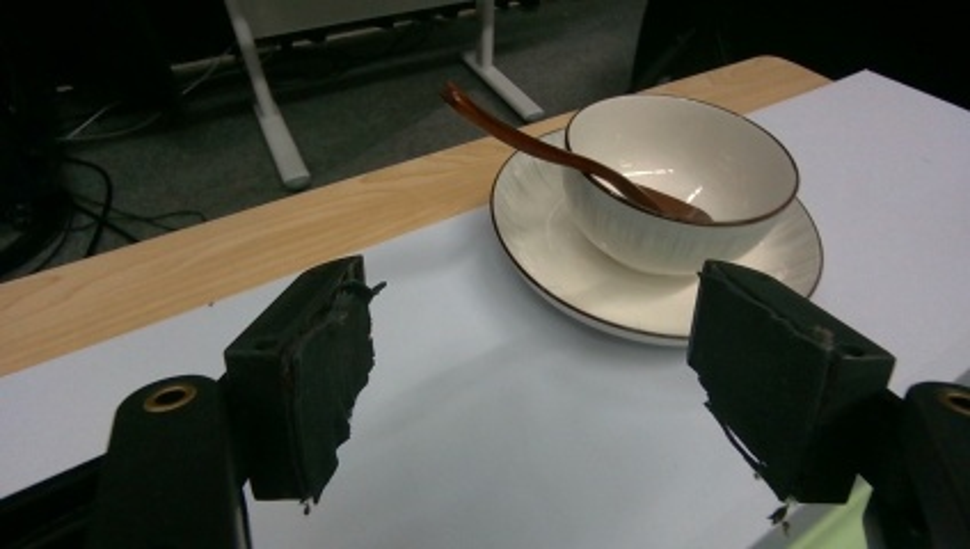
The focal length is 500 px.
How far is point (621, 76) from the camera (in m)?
1.784
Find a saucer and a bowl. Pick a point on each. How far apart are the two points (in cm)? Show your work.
Saucer: at (634, 303), depth ≈ 26.3 cm
Bowl: at (692, 152), depth ≈ 28.5 cm
Gap in the image plane ≈ 9.5 cm
Depth gap = 28.5 - 26.3 = 2.2 cm
Straight-line distance = sqrt(gap in the image plane^2 + depth gap^2) = sqrt(9.5^2 + 2.2^2) = 9.8 cm
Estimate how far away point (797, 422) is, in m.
0.072
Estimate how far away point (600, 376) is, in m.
0.243
